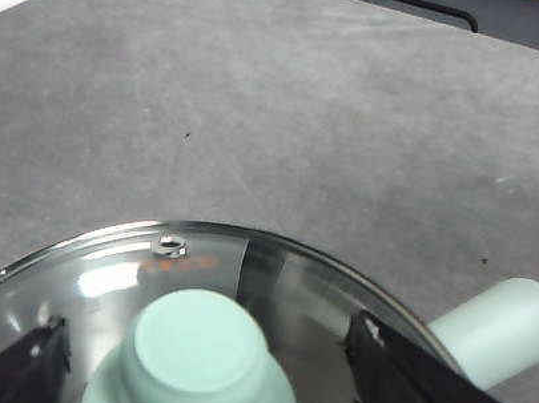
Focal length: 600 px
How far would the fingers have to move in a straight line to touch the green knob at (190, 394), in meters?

0.013 m

